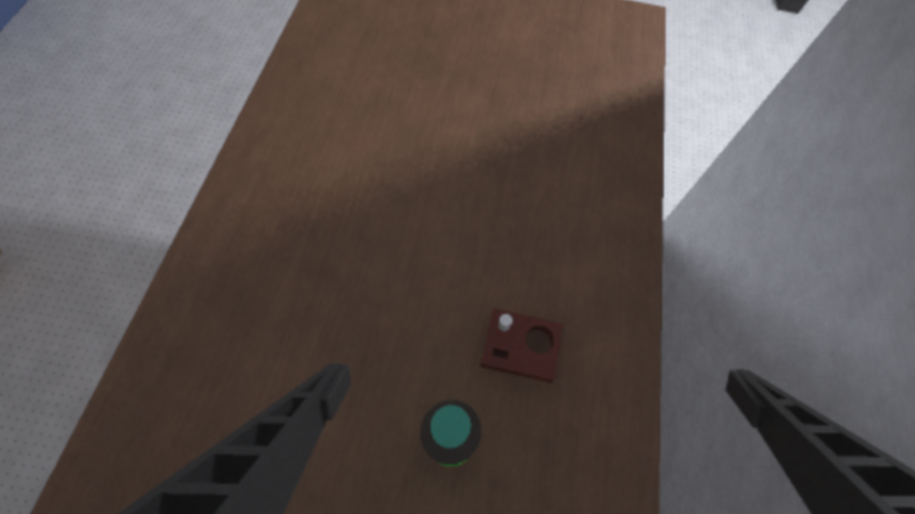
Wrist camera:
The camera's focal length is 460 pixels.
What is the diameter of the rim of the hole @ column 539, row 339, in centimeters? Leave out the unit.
3.3
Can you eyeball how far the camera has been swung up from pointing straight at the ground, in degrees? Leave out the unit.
25
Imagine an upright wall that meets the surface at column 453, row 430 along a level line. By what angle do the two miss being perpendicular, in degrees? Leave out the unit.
0
